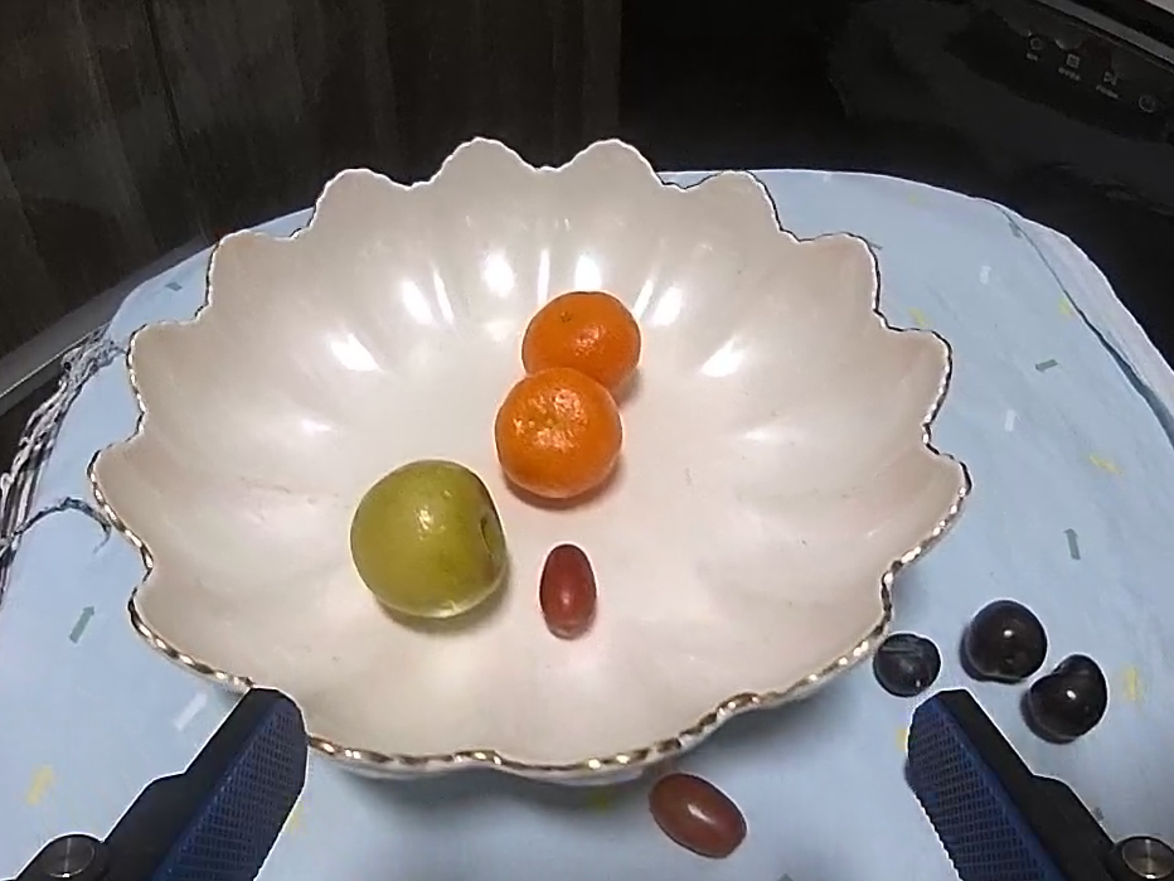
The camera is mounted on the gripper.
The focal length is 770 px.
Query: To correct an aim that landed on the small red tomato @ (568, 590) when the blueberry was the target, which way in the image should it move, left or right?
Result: Right.
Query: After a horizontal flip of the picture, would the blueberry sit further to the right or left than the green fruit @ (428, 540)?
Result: Left.
